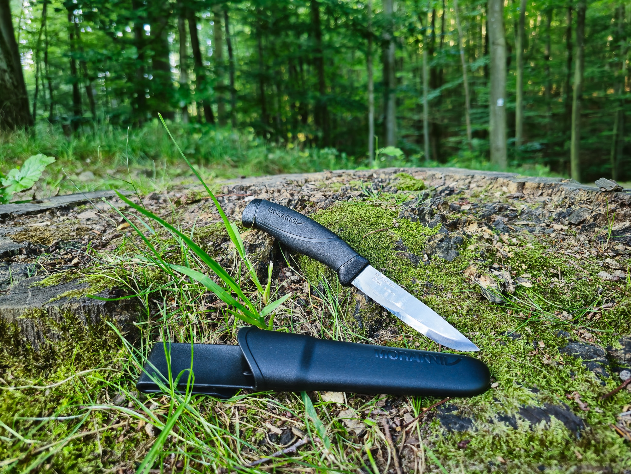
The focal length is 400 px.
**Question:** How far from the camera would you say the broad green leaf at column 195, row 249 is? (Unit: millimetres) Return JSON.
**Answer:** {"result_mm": 224}

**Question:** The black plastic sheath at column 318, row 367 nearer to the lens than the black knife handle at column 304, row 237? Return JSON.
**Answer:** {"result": true}

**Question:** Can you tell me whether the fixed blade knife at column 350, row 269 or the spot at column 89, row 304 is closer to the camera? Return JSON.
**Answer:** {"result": "spot at column 89, row 304"}

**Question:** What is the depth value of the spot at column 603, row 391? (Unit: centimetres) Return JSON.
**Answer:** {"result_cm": 21.3}

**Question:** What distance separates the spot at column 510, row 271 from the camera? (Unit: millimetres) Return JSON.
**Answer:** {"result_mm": 293}

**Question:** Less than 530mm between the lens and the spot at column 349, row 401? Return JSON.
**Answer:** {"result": true}

